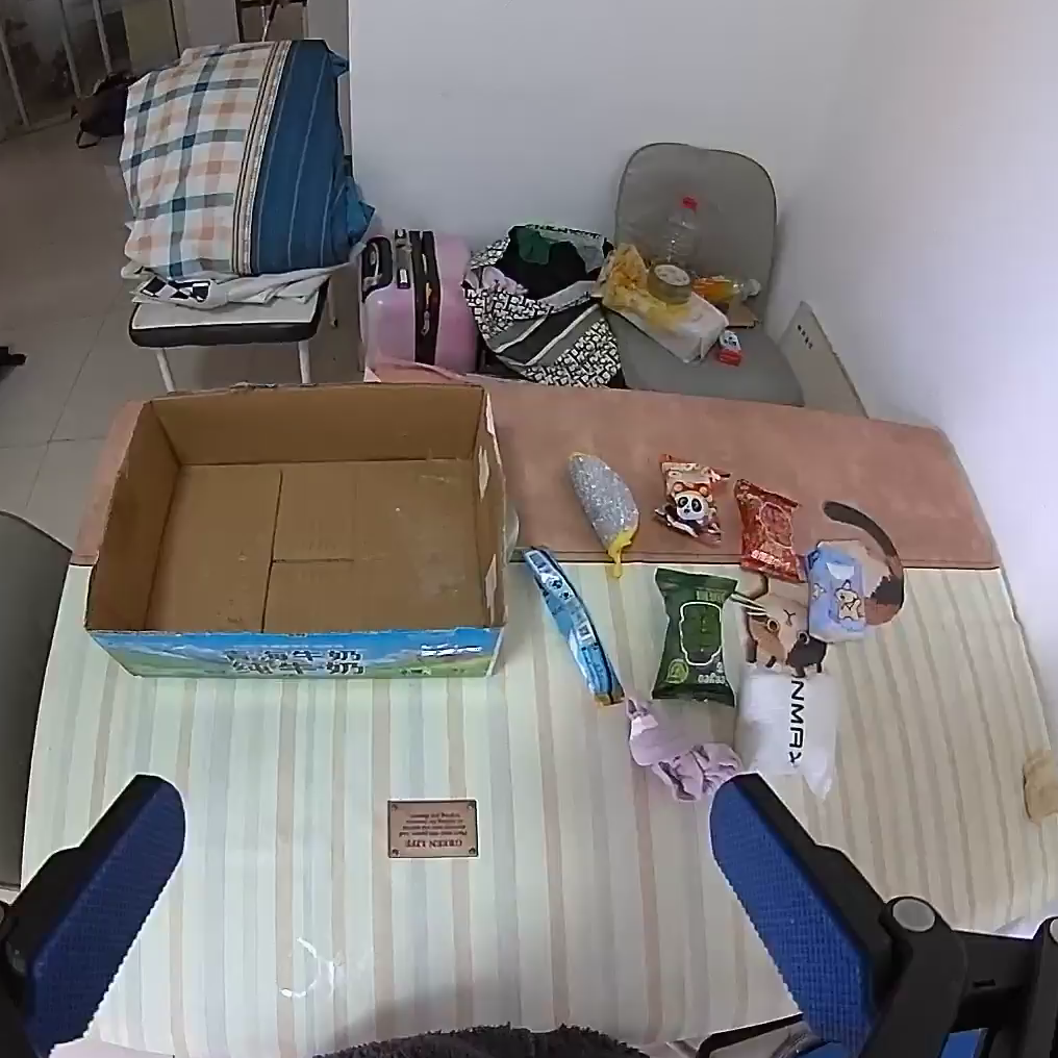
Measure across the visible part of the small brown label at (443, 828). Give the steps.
Physical size ≈ 7.5 cm
Opposite edges: (386, 828), (477, 828)
Apparent size = 477 - 386 = 91 px
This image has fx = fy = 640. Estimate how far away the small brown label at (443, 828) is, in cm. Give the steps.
Depth = focal length × physical size / apparent size = 640 × 7.5 / 91 = 52.7 cm
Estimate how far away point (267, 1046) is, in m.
0.411
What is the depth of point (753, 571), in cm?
63.0
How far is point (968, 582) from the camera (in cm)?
64.5
